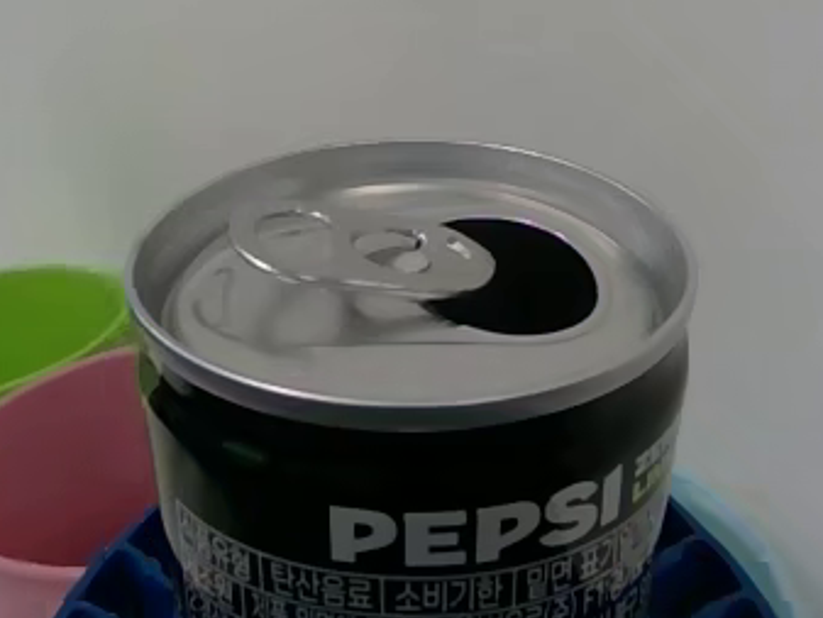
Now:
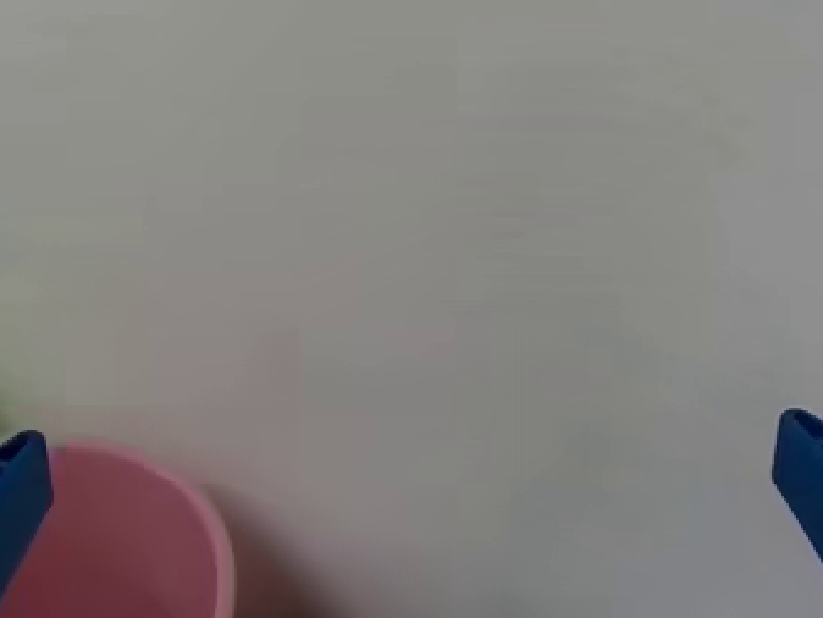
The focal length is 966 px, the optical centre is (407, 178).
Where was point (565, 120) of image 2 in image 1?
[580, 100]
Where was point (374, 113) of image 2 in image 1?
[466, 100]
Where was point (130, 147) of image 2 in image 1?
[304, 129]
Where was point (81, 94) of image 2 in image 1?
[272, 94]
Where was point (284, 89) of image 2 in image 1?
[410, 86]
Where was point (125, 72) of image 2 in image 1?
[304, 78]
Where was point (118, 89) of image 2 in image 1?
[298, 90]
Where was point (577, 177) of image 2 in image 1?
[587, 134]
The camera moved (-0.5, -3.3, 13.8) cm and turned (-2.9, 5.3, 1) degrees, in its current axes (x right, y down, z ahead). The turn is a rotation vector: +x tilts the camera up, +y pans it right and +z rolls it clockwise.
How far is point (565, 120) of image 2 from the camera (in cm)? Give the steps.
In image 1: (580, 100)
Lens distortion: small
Without the rotation = (580, 100) rotated by (2.9, -5.3, -1) degrees = (488, 50)
Shift in x = 488 - 565 = -77 px
Pixels from centre = 488 - 407 = 81 px
Depth = (focal length * move right - pixels from centre * move ahead) / shift = (966 * (-0.5) - 81 * 13.8) / (-77) = (-483 - 1117.8) / (-77) = -1600.8 / (-77) = 20.8 cm
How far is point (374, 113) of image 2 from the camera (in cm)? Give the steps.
In image 1: (466, 100)
Lens distortion: small
Without the rotation = (466, 100) rotated by (2.9, -5.3, -1) degrees = (375, 50)
Shift in y = 50 - 113 = -63 px
Pixels from centre = 50 - 178 = -128 px
Depth = (focal length * move down - pixels from centre * move ahead) / shift = (966 * (-3.3) - (-128) * 13.8) / (-63) = (-3187.8 - (-1766.4)) / (-63) = -1421.4 / (-63) = 22.6 cm
